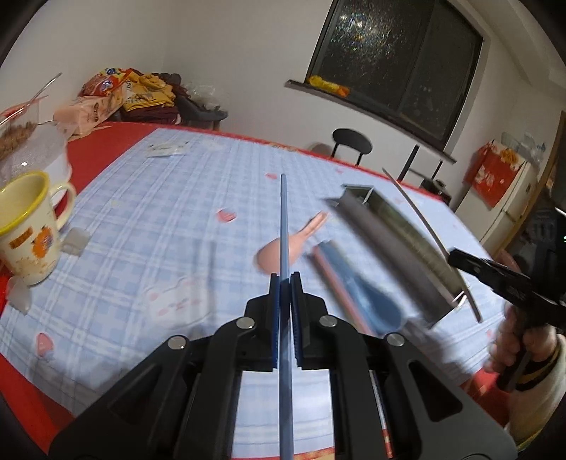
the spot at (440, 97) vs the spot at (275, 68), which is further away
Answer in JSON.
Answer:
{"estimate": "spot at (440, 97)"}
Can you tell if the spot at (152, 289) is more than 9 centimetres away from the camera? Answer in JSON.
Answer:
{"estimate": true}
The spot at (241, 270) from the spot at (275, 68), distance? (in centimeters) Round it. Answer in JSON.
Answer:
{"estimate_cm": 122}
